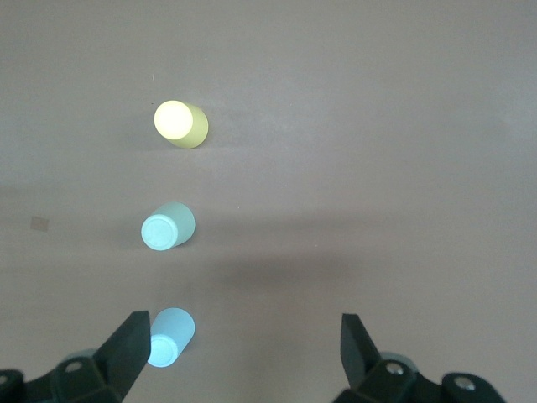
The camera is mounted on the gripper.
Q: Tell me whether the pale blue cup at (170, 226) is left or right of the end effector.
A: It's left for the pale blue cup at (170, 226).
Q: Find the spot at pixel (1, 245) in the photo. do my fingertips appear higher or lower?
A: The fingertips are lower in the photo.
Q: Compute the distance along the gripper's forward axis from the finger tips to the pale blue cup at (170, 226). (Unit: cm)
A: Looks like 32.6 cm.
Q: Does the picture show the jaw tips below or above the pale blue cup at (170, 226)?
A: In the picture, the jaw tips are below the pale blue cup at (170, 226).
